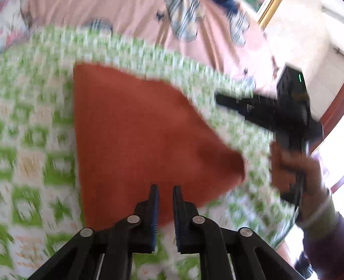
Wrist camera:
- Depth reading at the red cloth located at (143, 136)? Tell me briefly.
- About 7.9 in.
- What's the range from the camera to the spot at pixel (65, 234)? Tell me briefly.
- Estimated at 3.9 in.
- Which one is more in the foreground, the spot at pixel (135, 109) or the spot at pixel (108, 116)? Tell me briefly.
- Closer: the spot at pixel (108, 116)
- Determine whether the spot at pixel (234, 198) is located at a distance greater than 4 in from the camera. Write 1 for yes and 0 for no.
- 1
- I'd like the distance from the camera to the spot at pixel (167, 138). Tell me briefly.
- I'd estimate 8.6 in.
